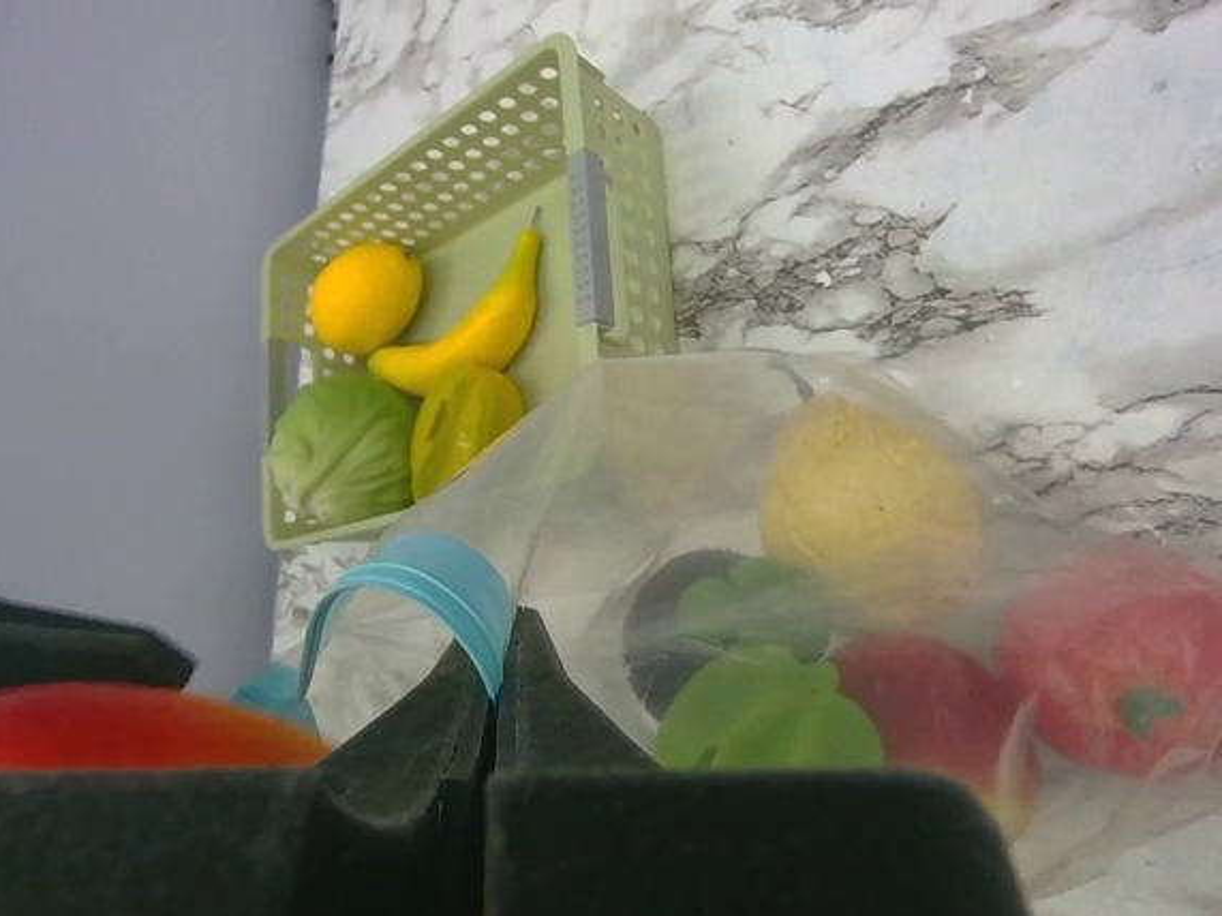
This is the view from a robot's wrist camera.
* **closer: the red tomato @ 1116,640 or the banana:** The red tomato
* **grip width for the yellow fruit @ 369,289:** 7 centimetres
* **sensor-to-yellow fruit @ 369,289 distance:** 55 centimetres
